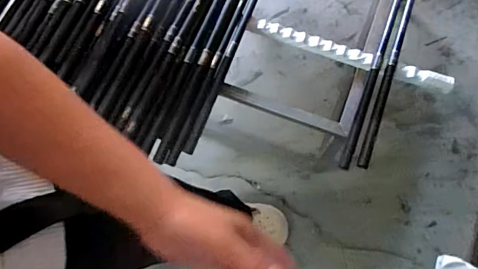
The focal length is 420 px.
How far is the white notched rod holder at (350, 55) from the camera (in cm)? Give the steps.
Edge pixels: (248, 24), (453, 88)
Real size ≈ 41.8 cm
Apparent size = √((453 - 248)² + (88 - 24)²) = 215 px
Distance = focal length × real size / apparent size = 420 × 41.8 / 215 = 81.7 cm
